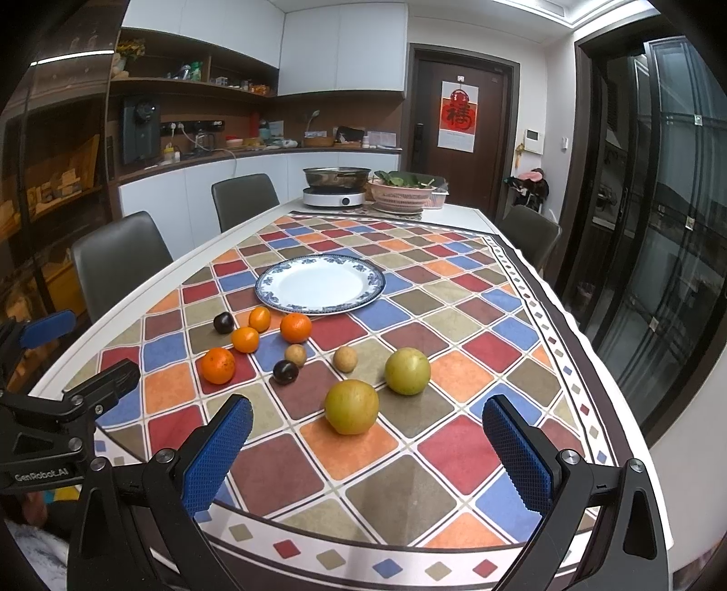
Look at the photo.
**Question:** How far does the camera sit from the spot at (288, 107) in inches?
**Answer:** 75.3 in.

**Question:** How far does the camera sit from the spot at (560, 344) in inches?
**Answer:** 14.3 in.

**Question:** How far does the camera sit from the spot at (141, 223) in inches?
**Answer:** 28.0 in.

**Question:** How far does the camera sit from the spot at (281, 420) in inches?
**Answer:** 9.6 in.

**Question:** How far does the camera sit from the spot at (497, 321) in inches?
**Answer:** 16.1 in.

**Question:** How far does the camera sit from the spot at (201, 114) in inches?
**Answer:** 50.8 in.

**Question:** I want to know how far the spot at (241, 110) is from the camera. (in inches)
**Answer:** 65.6 in.

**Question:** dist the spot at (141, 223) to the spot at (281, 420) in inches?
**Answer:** 37.6 in.

